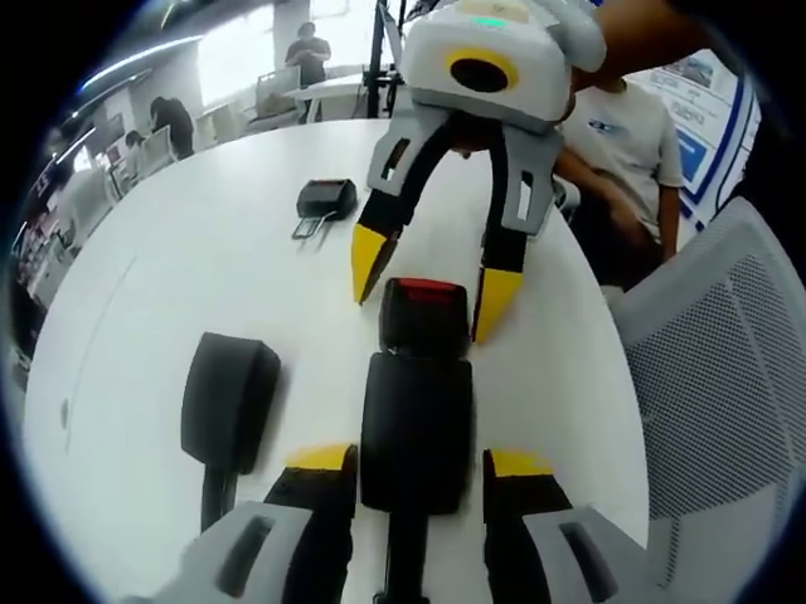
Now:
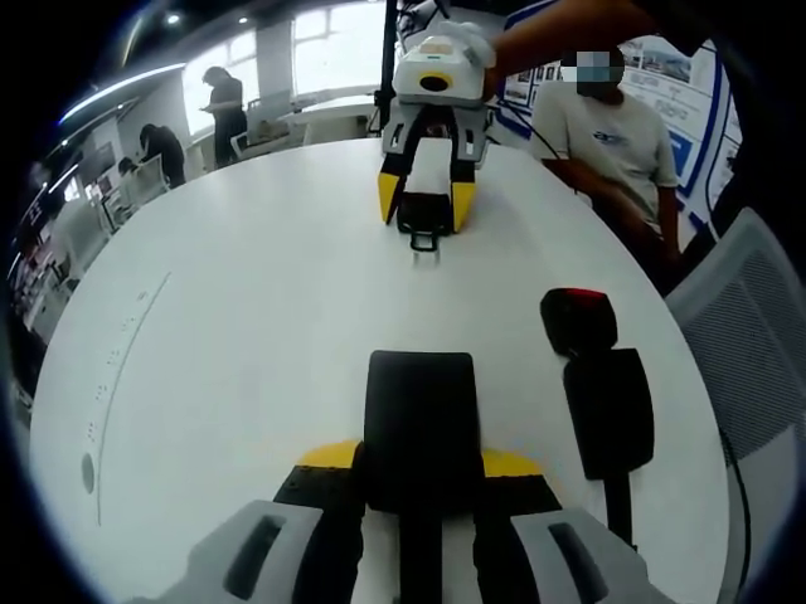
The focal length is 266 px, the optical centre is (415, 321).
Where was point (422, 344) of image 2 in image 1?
[262, 326]
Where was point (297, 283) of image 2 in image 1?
[206, 268]
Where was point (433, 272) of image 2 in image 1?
[304, 259]
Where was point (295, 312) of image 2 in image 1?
[196, 293]
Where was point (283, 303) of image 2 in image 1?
[192, 285]
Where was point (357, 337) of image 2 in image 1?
[223, 316]
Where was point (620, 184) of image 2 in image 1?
[614, 177]
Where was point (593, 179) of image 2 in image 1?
[584, 169]
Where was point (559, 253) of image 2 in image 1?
[463, 240]
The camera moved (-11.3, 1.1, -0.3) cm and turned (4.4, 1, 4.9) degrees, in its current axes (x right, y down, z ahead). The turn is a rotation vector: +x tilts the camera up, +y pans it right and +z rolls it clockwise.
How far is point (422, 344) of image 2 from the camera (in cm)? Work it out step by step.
Same point in image 1: (262, 326)
Lens distortion: too large to triangulate
Depth by eye ≈ 16.5 cm
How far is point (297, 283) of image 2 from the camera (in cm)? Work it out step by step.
Same point in image 1: (206, 268)
Lens distortion: too large to triangulate
Depth by eye ≈ 19.5 cm
